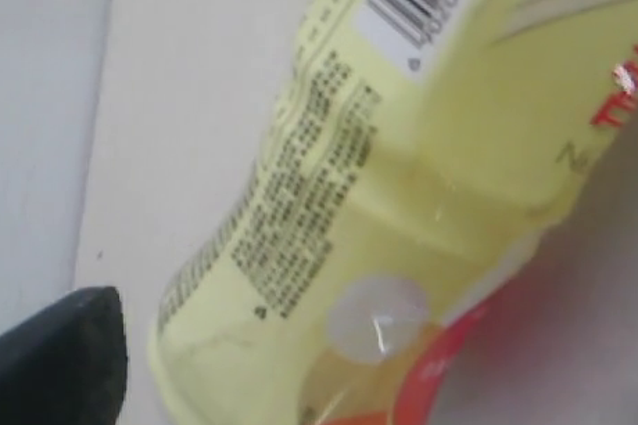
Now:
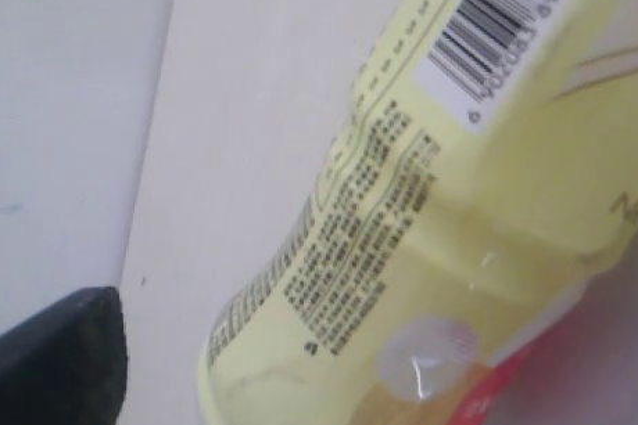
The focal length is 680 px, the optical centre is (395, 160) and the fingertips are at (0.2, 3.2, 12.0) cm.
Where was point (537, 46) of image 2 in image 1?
out of view
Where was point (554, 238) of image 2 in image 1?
[500, 191]
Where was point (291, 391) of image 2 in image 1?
[242, 356]
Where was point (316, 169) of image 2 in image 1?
[261, 129]
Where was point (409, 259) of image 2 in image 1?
[355, 217]
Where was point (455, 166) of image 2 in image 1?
[396, 117]
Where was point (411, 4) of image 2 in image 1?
out of view
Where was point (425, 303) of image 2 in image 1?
[373, 262]
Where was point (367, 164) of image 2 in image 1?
[310, 119]
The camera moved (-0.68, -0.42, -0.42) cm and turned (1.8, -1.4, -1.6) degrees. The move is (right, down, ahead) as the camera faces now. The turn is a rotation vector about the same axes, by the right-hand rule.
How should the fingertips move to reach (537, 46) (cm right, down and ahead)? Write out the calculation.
Same point in image 1: out of view, so can't triangulate
Estimated depth ≈ 10.2 cm
Right of the camera = (x - centre x) × depth / focal length = (537 - 395) × 10.2 / 680 = 2.1 cm
Down from the camera = (y - centre y) × depth / focal length = (46 - 160) × 10.2 / 680 = -1.7 cm
From the fingertips = (right, down, depth) - fingertips = (2.1, -1.7, 10.2) - (0.2, 3.2, 12.0) = (1.9, -4.9, -1.8) cm
Would the fingertips close on that exact spot? no
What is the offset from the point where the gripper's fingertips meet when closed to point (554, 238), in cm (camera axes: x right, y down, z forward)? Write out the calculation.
Same point in image 1: (500, 191)
Lens distortion: small
Corrected for the turn = (500, 191) rotated by (-1.8, 1.4, 1.6) degrees = (516, 216)
Shift in x = 516 - 554 = -38 px
Pixels from centre = 516 - 395 = 121 px
Depth = (focal length × move right - pixels from centre × move ahead) / shift = (680 × (-0.68) - 121 × (-0.42)) / (-38) = (-462.4 - (-50.82)) / (-38) = -411.58 / (-38) = 10.8 cm
Right of the camera = (x - centre x) × depth / focal length = (554 - 395) × 10.8 / 680 = 2.5 cm
Down from the camera = (y - centre y) × depth / focal length = (238 - 160) × 10.8 / 680 = 1.2 cm
From the fingertips = (right, down, depth) - fingertips = (2.5, 1.2, 10.8) - (0.2, 3.2, 12.0) = (2.3, -2.0, -1.2) cm
Would the fingertips close on that exact spot? no
